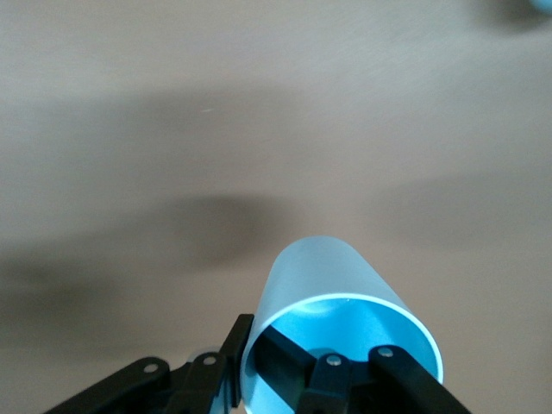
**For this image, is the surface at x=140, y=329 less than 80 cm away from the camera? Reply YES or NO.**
YES

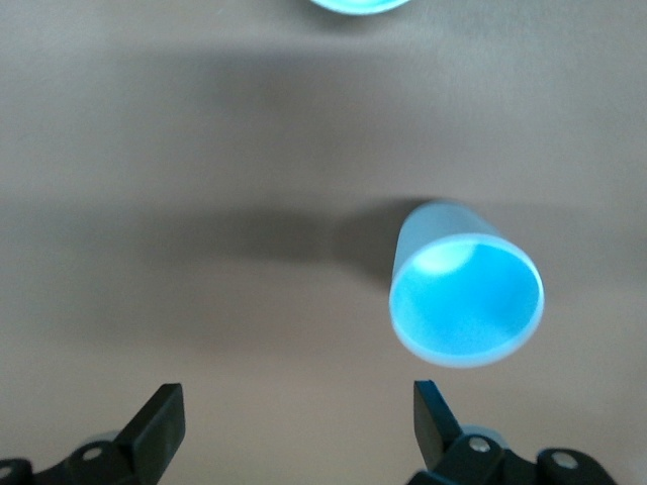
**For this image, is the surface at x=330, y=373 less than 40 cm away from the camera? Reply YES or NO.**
YES

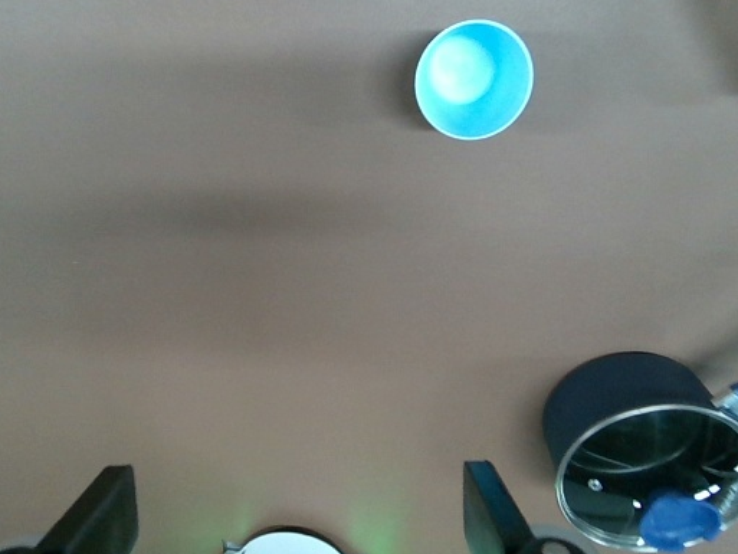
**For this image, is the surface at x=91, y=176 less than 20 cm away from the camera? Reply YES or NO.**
NO

